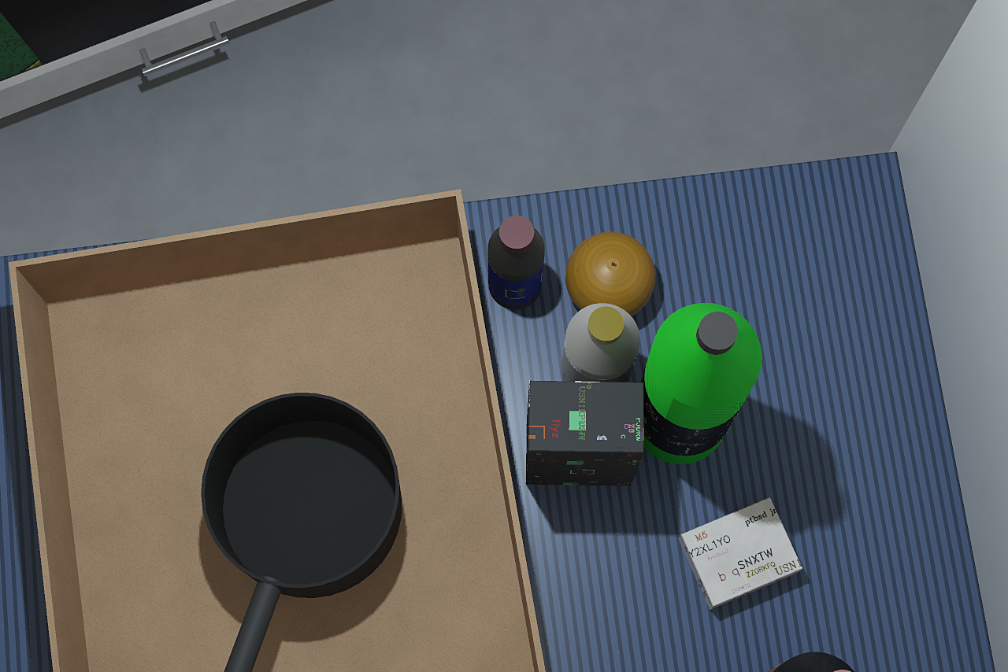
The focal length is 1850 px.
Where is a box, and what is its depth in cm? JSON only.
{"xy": [739, 553], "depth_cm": 164.0}
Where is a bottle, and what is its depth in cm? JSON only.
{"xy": [515, 264], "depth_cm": 160.6}
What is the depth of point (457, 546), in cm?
166.7
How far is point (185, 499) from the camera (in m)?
1.677
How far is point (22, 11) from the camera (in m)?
2.430
